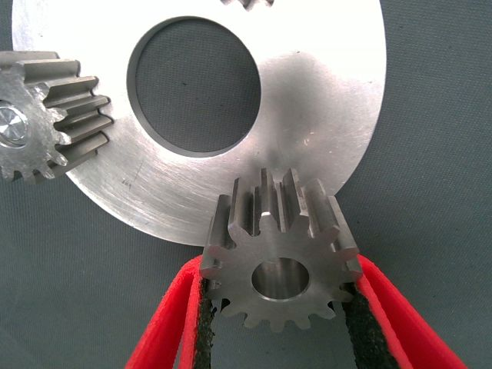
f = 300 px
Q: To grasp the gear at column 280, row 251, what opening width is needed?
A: 0.040 m.
